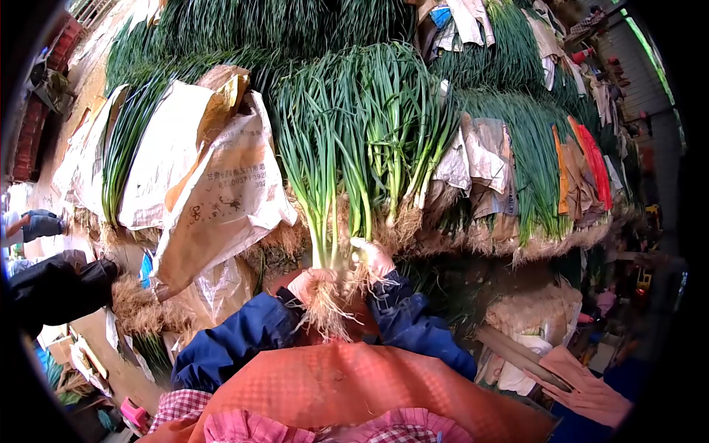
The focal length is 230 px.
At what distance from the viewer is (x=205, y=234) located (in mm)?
512

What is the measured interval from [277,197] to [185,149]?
335 mm

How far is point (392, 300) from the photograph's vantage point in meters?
0.39

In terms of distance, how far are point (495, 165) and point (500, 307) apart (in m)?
1.20

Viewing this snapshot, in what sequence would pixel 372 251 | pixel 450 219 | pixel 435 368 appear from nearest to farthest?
pixel 435 368, pixel 372 251, pixel 450 219

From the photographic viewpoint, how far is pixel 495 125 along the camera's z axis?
34.30 inches

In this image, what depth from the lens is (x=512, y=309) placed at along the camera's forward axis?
1.26 meters

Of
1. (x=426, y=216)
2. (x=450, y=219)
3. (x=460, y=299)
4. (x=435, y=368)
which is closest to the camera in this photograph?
(x=435, y=368)

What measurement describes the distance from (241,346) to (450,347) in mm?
303

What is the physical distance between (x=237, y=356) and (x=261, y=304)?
0.10 m

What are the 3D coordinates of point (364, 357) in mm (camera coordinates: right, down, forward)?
(13, 161, 234)

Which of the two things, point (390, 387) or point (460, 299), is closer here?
point (390, 387)

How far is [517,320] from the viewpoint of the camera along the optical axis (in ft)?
3.59

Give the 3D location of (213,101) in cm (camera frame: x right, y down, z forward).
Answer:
(-42.9, -35.8, 52.1)

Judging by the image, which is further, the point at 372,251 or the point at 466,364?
the point at 372,251

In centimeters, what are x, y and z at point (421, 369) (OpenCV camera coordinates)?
(8.3, 18.3, 22.7)

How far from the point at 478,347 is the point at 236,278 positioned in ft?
5.98

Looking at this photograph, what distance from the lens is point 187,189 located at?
0.45 m

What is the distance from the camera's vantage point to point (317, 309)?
1.165 ft

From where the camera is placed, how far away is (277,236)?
2.189ft

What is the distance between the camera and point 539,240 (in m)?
0.79

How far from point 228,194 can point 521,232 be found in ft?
3.76

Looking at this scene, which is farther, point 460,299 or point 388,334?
point 460,299
